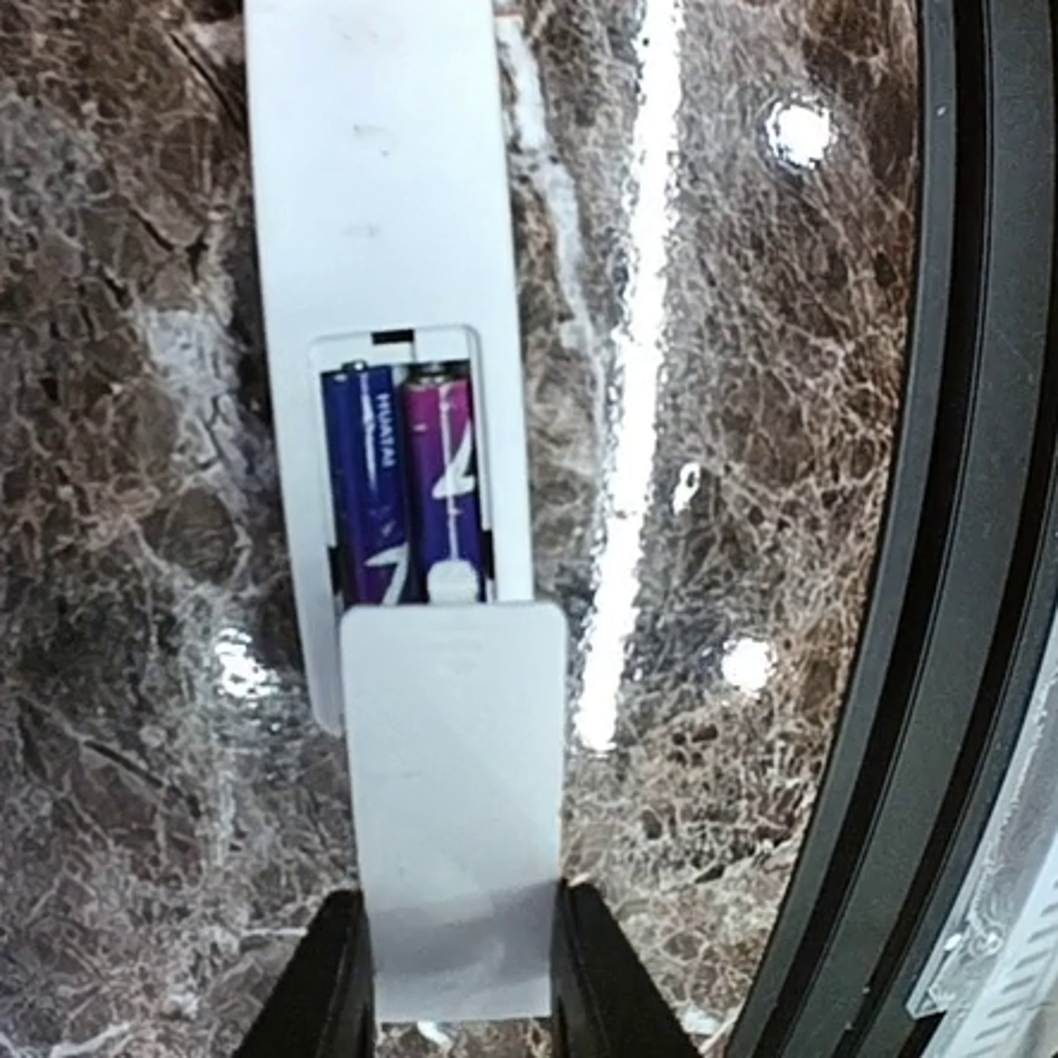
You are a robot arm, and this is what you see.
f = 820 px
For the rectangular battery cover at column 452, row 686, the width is 0.9 inches.
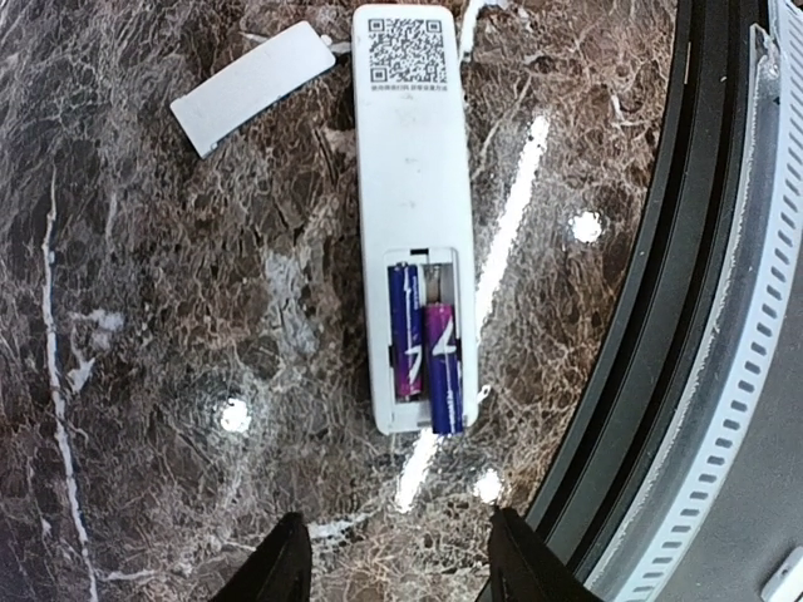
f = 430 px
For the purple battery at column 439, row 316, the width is 0.4 inches.
